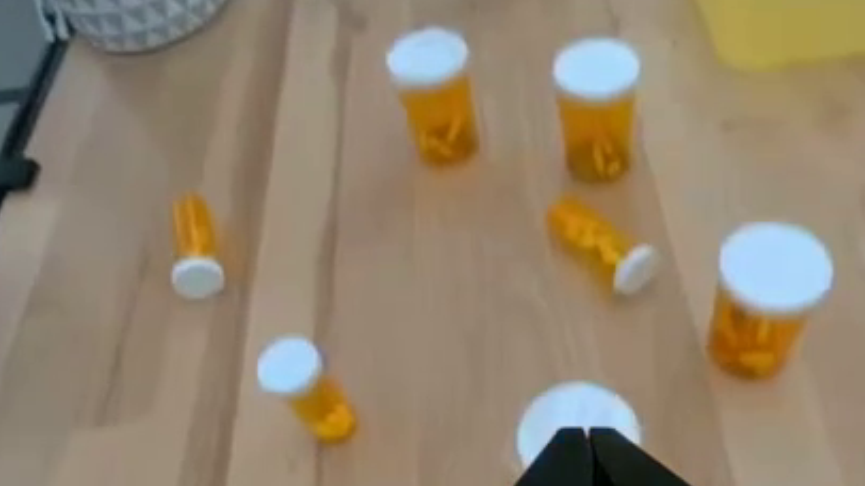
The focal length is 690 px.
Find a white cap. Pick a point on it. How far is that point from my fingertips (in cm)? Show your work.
Where the fingertips would meet: at (582, 454), depth ≈ 10.9 cm
White cap: at (776, 258), depth ≈ 28.1 cm
Ahead = object depth - fingertip depth = 28.1 - 10.9 = 17.2 cm
Right of the fingertips ≈ 9.6 cm
Down from the fingertips ≈ -5.0 cm
Distance = √(ahead² + right² + down²) = √(17.2² + 9.6² + (-5.0)²) = 20.3 cm
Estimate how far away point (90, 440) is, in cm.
35.0
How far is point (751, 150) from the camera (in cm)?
40.0
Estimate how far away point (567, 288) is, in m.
0.365
